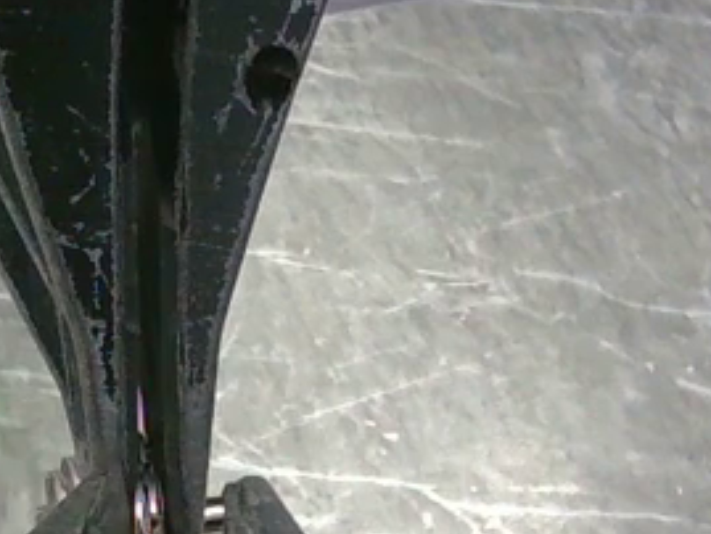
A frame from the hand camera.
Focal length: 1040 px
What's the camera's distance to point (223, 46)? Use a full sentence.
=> The camera sees point (223, 46) at a depth of 5.2 inches.
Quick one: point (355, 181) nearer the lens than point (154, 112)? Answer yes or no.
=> No
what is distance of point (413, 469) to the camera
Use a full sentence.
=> Point (413, 469) lies at roughly 20.9 inches from the camera.
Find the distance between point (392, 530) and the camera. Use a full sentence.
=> The distance from the camera to point (392, 530) is 20.1 inches.
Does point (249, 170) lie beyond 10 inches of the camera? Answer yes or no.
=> No
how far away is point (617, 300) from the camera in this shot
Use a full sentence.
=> Point (617, 300) has a depth from the camera of 23.4 inches.
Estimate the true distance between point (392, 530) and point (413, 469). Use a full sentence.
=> Point (392, 530) and point (413, 469) are 1.4 inches apart.
